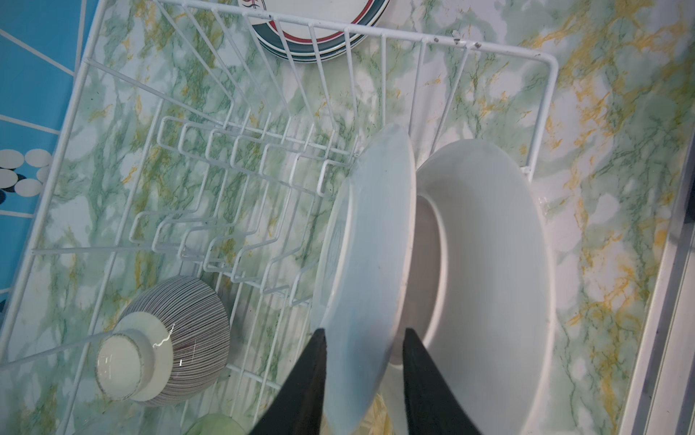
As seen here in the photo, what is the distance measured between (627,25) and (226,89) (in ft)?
1.418

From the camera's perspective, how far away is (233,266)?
0.280 meters

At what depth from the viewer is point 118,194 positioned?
1.026ft

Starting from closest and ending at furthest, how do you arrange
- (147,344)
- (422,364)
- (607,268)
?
(422,364)
(147,344)
(607,268)

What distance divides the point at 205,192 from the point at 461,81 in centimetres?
31.6

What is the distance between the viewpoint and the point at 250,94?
11.56 inches

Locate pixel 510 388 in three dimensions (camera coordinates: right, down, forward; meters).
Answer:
(0.052, 0.062, 0.086)

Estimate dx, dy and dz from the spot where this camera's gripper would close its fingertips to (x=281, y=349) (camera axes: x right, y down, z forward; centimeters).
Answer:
(-8.8, 9.9, 17.0)

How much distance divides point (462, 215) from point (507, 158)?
32 mm

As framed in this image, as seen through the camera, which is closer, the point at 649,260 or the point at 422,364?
the point at 422,364

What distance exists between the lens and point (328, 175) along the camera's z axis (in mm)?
271

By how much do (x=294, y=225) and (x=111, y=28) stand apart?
373 millimetres

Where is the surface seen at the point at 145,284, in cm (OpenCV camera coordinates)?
(-26.7, 9.5, 29.7)

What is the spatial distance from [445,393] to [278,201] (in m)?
0.248

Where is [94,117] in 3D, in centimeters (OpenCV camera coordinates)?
(-36.3, -10.5, 32.8)

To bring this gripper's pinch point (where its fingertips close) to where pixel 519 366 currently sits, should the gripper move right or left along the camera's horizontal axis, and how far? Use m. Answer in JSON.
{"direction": "right", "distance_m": 0.055}

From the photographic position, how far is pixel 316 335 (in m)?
0.087

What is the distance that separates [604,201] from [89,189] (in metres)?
0.594

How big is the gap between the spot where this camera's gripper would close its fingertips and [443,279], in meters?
0.048

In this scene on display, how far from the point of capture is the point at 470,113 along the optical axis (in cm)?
25.3

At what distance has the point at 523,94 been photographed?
246 millimetres

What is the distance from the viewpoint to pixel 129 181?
1.023ft

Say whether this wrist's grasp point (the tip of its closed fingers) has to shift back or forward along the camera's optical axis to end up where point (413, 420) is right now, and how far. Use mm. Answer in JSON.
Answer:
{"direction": "back", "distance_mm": 19}

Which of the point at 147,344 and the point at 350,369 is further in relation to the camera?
the point at 147,344

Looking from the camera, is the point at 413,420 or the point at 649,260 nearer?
the point at 413,420

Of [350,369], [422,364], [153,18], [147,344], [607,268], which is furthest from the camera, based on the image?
[153,18]

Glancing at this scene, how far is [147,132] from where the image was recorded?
313 millimetres
